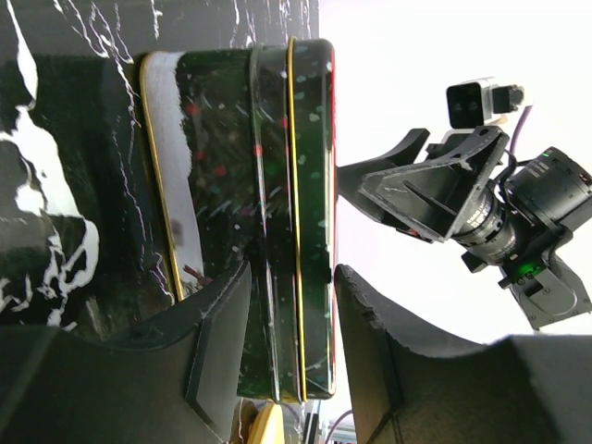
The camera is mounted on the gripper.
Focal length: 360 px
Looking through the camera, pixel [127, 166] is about 128 mm away.
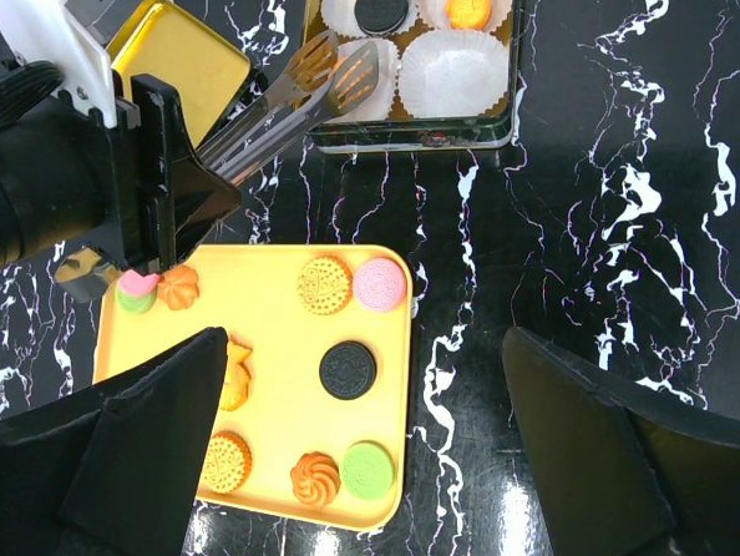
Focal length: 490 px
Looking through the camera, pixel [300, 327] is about 417 mm away.
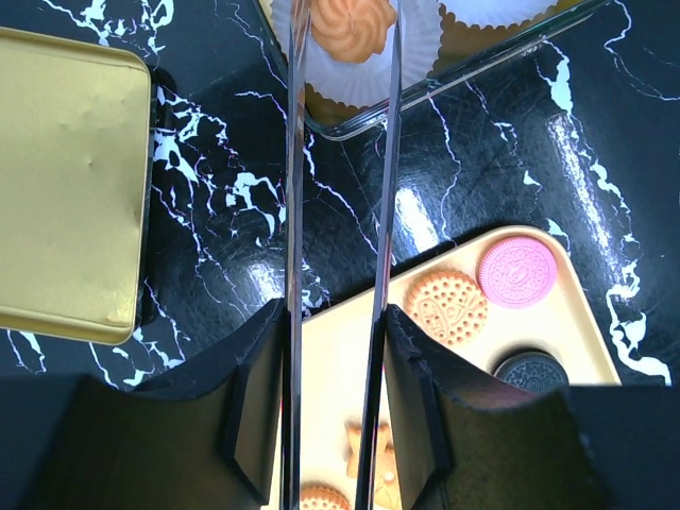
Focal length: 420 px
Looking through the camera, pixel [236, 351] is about 95 mm away.
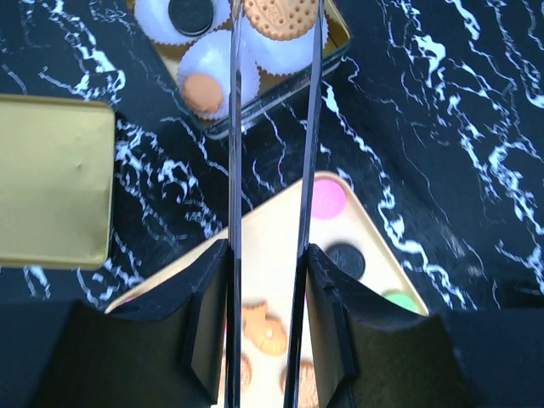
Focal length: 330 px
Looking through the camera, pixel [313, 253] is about 127 mm away.
